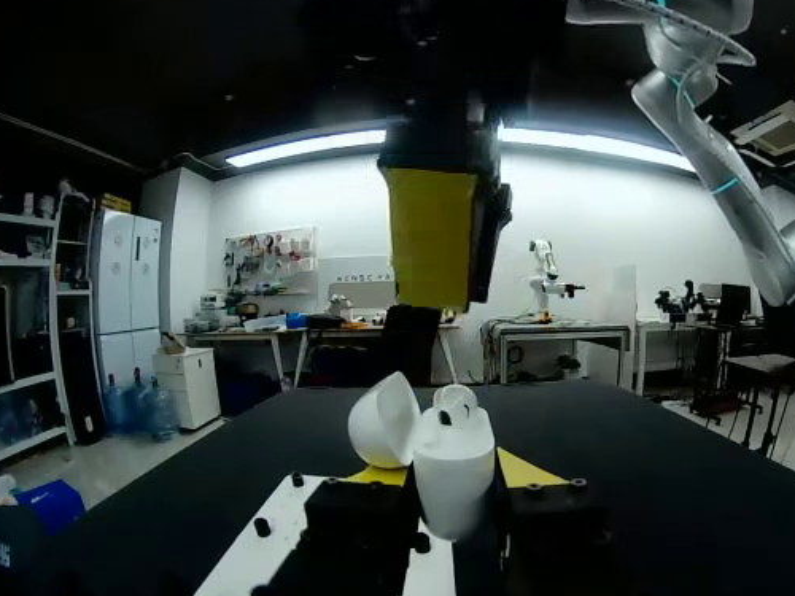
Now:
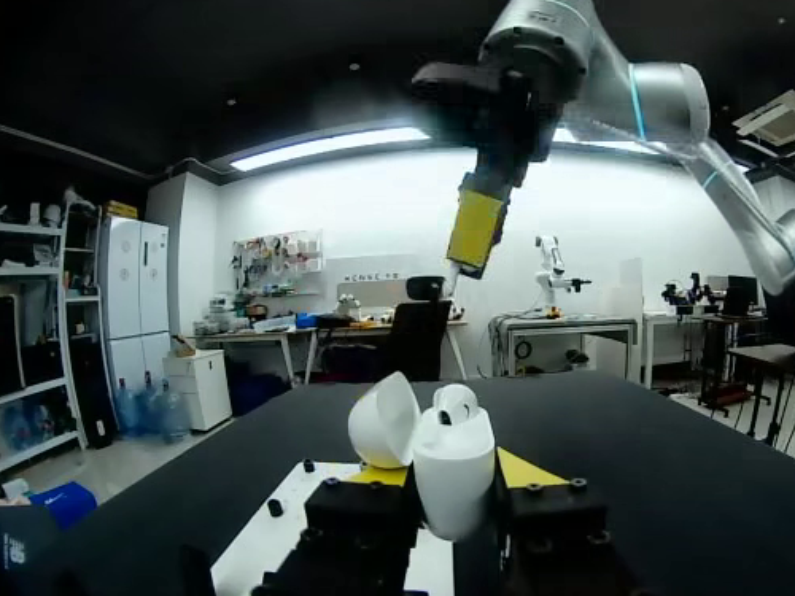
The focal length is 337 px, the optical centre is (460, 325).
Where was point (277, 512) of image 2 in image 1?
[264, 531]
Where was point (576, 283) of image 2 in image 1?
[569, 289]
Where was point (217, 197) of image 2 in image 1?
[211, 193]
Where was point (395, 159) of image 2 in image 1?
hidden
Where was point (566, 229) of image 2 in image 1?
[561, 234]
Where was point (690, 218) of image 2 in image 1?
[687, 226]
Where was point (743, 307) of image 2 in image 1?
[736, 316]
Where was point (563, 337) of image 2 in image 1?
[556, 343]
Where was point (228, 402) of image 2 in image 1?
[217, 401]
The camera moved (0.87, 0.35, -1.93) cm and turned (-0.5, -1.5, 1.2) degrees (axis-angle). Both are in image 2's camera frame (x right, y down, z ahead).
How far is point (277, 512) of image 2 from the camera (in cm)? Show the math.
Same point in image 1: (264, 531)
Lens distortion: too large to triangulate
Depth: about 20.4 cm
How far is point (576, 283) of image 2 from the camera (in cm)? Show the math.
Same point in image 1: (569, 289)
Lens distortion: small
Without the rotation = (569, 289) rotated by (0.5, 1.5, -1.2) degrees = (578, 283)
Parallax in x = 578 - 576 = 2 px, too small to triangulate
Depth: about 260.2 cm
